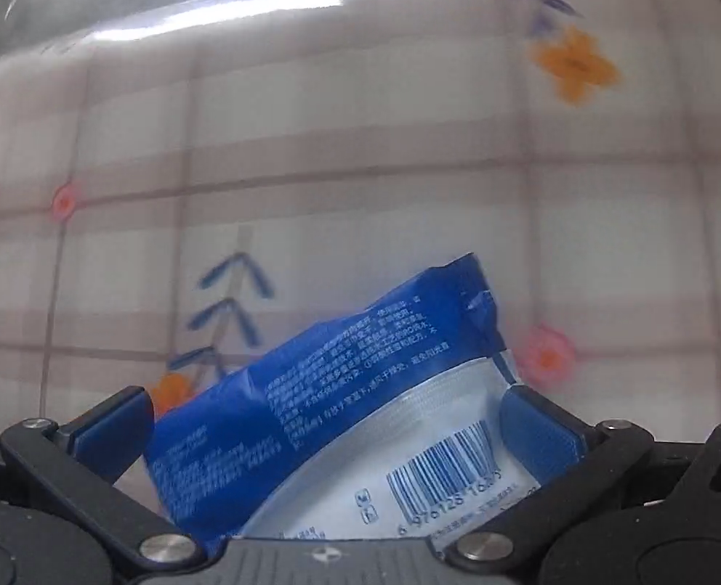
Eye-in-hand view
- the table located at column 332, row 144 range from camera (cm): 20.8
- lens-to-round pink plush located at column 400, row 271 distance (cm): not in this picture
